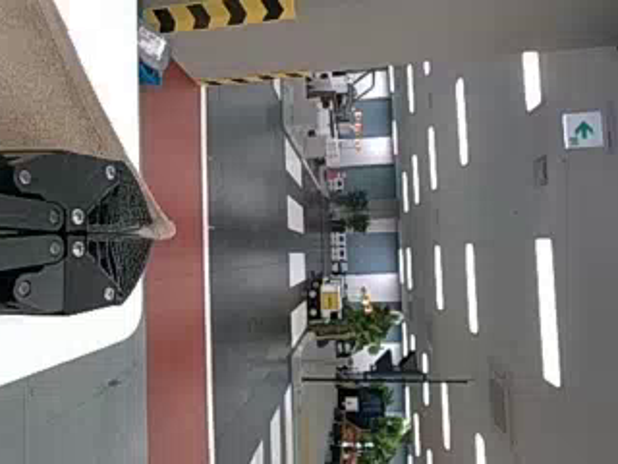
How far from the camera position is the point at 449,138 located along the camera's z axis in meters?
7.251

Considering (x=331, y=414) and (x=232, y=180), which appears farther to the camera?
(x=331, y=414)

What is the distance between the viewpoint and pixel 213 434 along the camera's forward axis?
2986 millimetres

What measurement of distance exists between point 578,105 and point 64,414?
3617mm

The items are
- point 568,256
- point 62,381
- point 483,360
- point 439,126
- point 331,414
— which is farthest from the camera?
point 331,414

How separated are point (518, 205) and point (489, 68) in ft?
5.907

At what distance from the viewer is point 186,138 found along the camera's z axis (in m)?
2.752

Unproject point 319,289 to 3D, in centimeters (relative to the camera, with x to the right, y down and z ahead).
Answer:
(21.9, 125.8, 929.6)

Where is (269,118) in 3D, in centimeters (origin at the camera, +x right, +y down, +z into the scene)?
(-53.6, -150.9, 557.9)

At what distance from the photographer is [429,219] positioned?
29.994 feet

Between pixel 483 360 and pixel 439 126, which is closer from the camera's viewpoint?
pixel 483 360

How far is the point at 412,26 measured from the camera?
226.8cm

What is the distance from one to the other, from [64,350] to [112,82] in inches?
11.16

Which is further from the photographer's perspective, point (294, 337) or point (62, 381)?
point (294, 337)

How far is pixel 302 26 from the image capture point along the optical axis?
7.195ft

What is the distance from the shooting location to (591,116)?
2713 mm

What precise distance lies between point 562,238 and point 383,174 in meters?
11.208

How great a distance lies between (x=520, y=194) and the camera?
165.69 inches

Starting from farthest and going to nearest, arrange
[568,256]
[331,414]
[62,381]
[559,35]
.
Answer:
1. [331,414]
2. [568,256]
3. [559,35]
4. [62,381]

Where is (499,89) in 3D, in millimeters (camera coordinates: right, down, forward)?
(2109, -1580, 4723)

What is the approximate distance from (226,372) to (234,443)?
0.626m

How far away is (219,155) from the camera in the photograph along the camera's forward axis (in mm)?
3465

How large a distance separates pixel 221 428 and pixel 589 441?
8.902ft
